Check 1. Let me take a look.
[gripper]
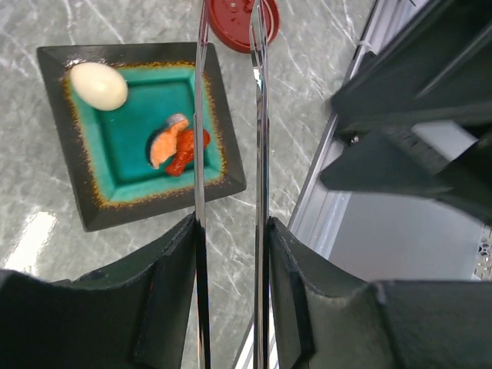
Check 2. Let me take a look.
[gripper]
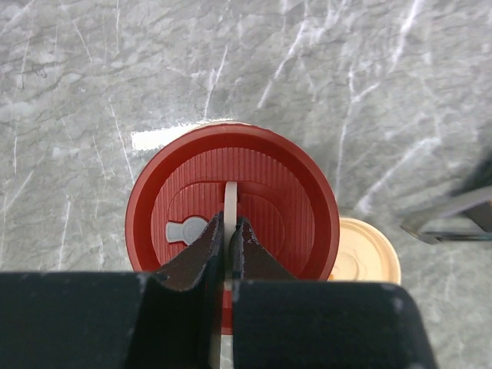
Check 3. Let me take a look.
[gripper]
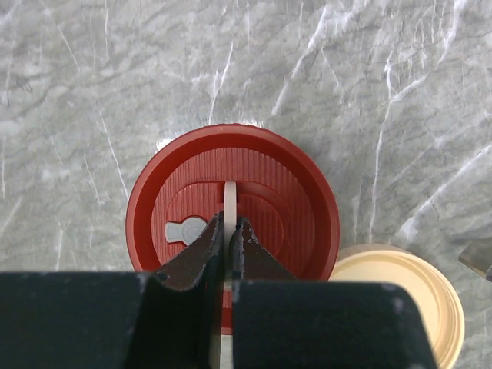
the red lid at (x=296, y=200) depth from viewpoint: 164 millimetres
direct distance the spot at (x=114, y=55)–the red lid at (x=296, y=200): 168 millimetres
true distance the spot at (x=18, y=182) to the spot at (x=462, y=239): 339 millimetres
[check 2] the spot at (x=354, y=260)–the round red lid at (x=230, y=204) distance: 182 millimetres
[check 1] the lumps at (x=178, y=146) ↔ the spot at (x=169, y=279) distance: 300 millimetres
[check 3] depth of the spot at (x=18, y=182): 231 millimetres
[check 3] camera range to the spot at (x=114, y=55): 217 millimetres
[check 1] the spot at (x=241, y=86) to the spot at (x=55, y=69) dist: 240 millimetres
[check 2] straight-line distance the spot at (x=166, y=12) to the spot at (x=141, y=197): 177 millimetres
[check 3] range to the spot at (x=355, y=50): 209 millimetres
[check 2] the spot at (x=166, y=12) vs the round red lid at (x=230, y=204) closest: the round red lid at (x=230, y=204)
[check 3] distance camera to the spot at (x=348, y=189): 219 millimetres
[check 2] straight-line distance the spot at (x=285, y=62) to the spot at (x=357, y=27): 69 millimetres
